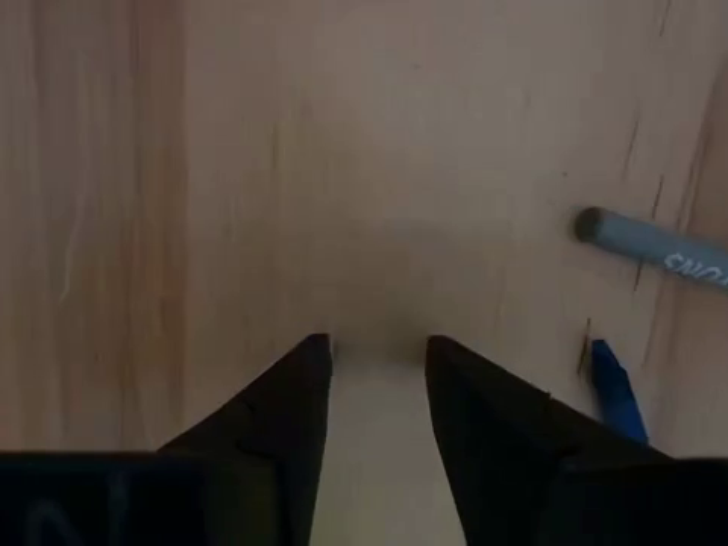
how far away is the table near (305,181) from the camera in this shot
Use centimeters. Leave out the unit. 9.3
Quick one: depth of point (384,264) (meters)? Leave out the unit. 0.098
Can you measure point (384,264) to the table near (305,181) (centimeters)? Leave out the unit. 2.2
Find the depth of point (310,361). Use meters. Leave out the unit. 0.089
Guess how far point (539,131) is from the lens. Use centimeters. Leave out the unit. 9.6
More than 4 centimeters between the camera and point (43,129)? Yes.
